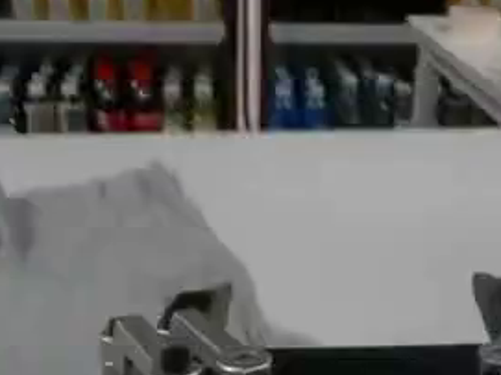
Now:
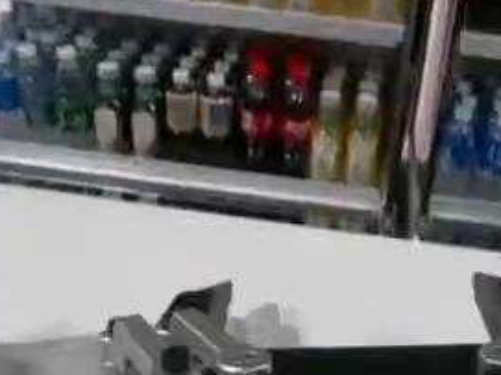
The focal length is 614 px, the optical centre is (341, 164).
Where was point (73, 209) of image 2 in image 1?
[21, 141]
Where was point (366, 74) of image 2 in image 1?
[199, 69]
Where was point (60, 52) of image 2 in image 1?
out of view
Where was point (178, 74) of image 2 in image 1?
[33, 88]
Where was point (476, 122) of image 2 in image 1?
[294, 97]
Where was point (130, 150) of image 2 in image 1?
out of view
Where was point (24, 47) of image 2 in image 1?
out of view
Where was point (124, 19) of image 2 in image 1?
out of view
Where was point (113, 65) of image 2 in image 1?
out of view
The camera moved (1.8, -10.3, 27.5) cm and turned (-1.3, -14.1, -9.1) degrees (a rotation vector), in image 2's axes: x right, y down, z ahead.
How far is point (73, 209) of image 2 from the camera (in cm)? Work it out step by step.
In image 1: (21, 141)
Lens distortion: small
With the camera's turn undone = (21, 141) rotated by (1.3, 14.1, 9.1) degrees = (201, 95)
Disparity in x = 201 − 73 = 128 px
Pixels from centre = 201 − 341 = -140 px
Depth = (focal length × move right − pixels from centre × move ahead) ÷ disparity = (614 × 1.8 − (-140) × 27.5) ÷ 128 = (1105.2 − (-3850)) ÷ 128 = 4955.2 ÷ 128 = 38.7 cm
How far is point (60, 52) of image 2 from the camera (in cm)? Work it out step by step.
In image 1: out of view, so can't triangulate
Depth by eye ≈ 116.7 cm
